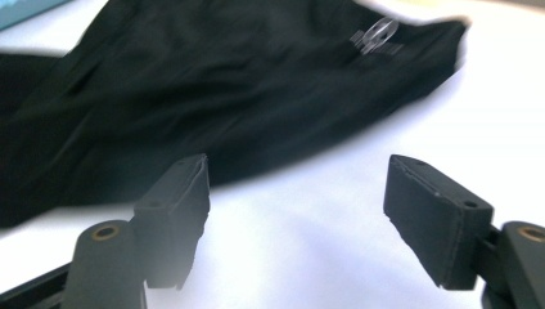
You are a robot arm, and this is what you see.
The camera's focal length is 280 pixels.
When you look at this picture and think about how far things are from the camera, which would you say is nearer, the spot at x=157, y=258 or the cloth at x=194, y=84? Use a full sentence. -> Measured from the camera, the closer of the spot at x=157, y=258 and the cloth at x=194, y=84 is the spot at x=157, y=258.
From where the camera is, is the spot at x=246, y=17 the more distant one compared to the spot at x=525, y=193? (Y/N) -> Y
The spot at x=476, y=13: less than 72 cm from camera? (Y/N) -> Y
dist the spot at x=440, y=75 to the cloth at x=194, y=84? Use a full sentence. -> The distance of the spot at x=440, y=75 from the cloth at x=194, y=84 is about 17.9 cm.
